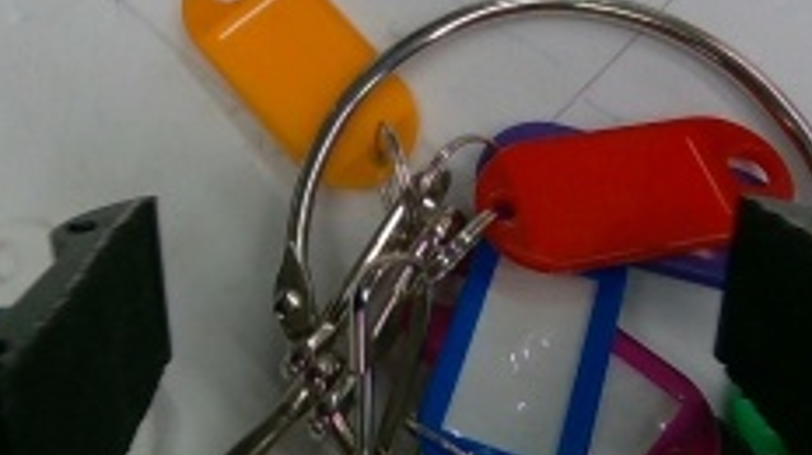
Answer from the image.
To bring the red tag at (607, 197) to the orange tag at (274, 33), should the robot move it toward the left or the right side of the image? left
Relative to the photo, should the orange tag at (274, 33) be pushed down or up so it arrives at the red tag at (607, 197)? down
